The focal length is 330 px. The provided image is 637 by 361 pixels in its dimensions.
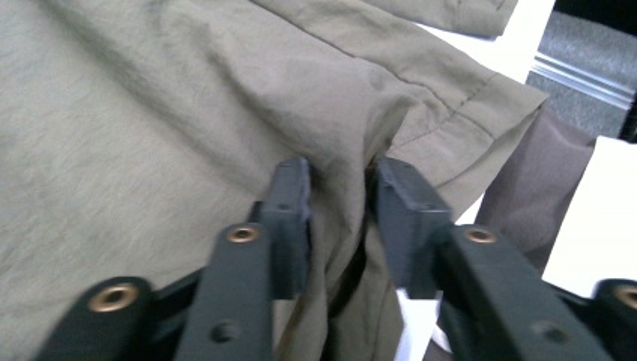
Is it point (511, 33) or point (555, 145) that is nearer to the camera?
point (511, 33)

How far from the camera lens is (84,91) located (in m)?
0.136

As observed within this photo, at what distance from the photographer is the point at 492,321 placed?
53mm

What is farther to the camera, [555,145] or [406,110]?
[555,145]

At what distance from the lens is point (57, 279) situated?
10.3 cm

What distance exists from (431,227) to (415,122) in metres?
0.065

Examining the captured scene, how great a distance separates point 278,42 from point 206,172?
0.222ft

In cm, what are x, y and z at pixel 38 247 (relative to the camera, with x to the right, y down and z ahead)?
(-9.2, 2.2, 10.6)

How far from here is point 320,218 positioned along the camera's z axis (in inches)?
4.42

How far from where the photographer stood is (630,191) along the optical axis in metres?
0.211

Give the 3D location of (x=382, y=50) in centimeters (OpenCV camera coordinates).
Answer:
(2.9, -5.9, 14.6)

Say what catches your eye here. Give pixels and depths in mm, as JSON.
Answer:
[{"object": "shorts", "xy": [226, 113], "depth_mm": 132}]

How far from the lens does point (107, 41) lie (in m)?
0.140

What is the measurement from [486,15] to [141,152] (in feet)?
0.533

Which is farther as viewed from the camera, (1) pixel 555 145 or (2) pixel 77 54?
(1) pixel 555 145

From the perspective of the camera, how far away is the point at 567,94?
870mm

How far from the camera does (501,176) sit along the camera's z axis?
0.229 meters

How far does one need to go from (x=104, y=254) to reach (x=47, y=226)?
0.075 feet
